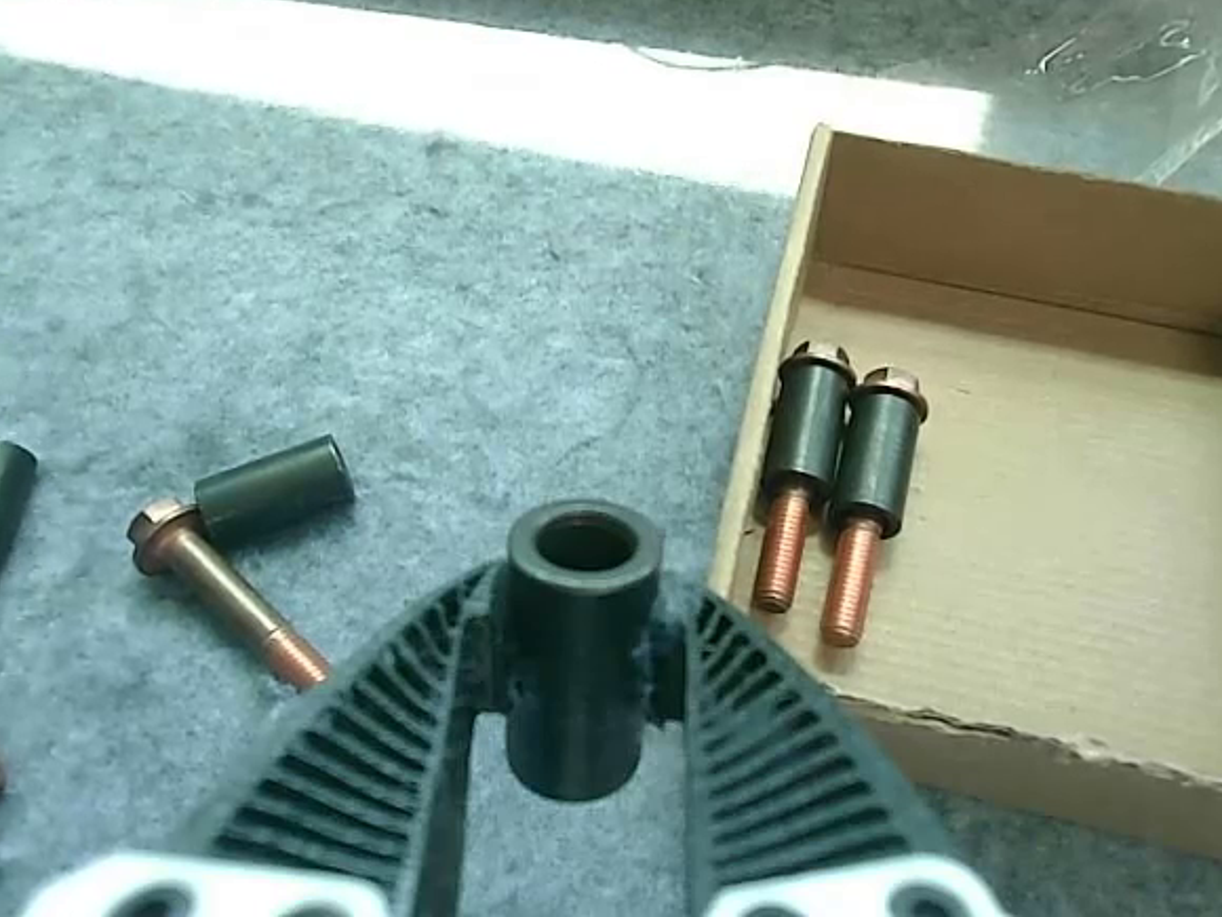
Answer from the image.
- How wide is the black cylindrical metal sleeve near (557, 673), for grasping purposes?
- 1.7 cm
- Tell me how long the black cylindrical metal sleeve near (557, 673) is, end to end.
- 3.8 cm
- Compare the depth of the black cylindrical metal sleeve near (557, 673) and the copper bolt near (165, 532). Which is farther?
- the copper bolt
